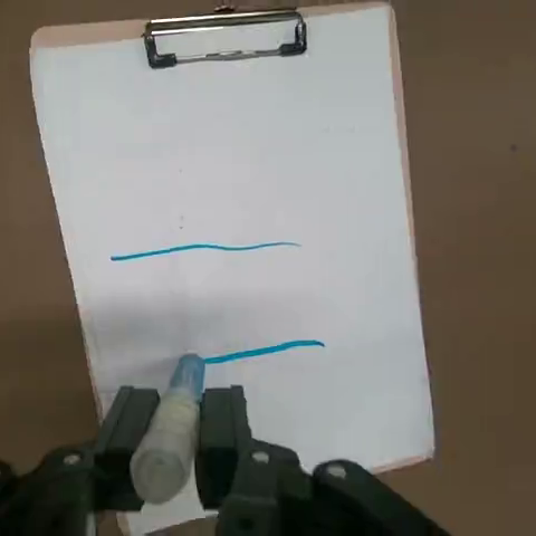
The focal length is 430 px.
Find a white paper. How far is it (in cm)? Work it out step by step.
Location: (227, 168)
Endpoints: (68, 263), (413, 231)
Span in pixels = √((413 - 68)² + (263 - 231)²) = 346 px
Actual span ≈ 22.1 cm
Distance from the camera = focal length × actual span / span in pixels = 430 × 22.1 / 346 = 27.5 cm
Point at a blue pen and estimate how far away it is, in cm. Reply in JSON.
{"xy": [169, 434], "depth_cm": 11.2}
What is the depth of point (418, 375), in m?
0.297
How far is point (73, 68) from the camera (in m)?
0.240
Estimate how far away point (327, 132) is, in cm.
26.8
